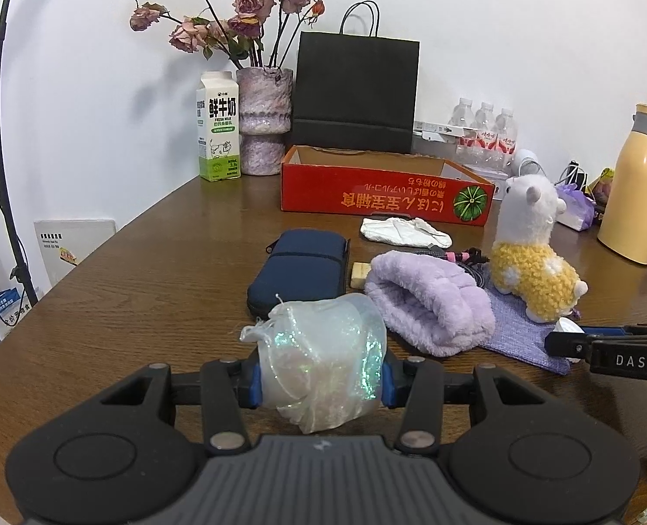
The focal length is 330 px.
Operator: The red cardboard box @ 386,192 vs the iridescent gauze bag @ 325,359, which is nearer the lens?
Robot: iridescent gauze bag
